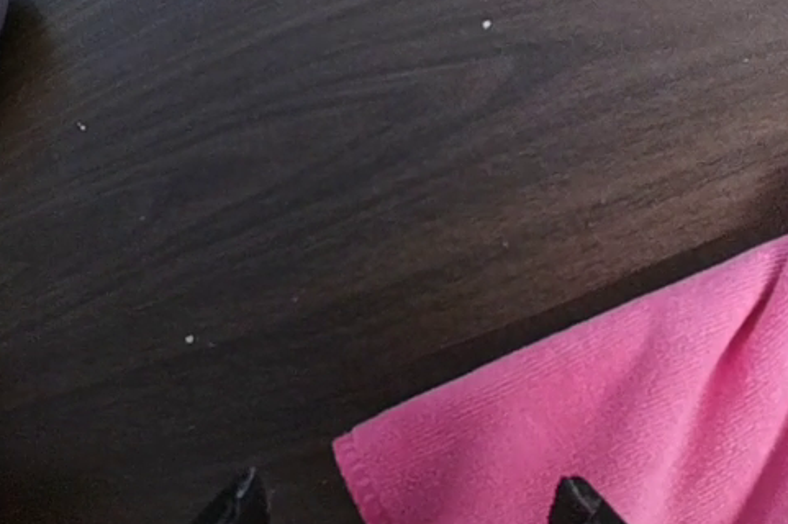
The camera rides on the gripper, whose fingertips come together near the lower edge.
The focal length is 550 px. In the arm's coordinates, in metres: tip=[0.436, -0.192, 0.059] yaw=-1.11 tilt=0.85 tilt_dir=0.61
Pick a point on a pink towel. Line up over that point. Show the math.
Pink towel: at (733, 408)
Where the gripper would land: (431, 492)
Gap right in the image ~ 0.077 m
Gap up in the image ~ 0.015 m
Image right, in the arm's axes = (cos(yaw), sin(yaw)) = (cos(-1.11), sin(-1.11)) = (0.445, -0.896)
Image up, in the arm's axes = (-sin(yaw), cos(yaw)) = (0.896, 0.445)
Move = gap right * image right + gap up * image up = 0.077 * (0.445, -0.896) + 0.015 * (0.896, 0.445) = (0.048, -0.062) m
Target = tip + move = (0.436, -0.192) + (0.048, -0.062) = (0.484, -0.254) m
Length of the move = sqrt(0.048**2 + (-0.062)**2) = 0.078 m
Lined up already (within 0.02 m)? 0.078 >= 0.02, so no
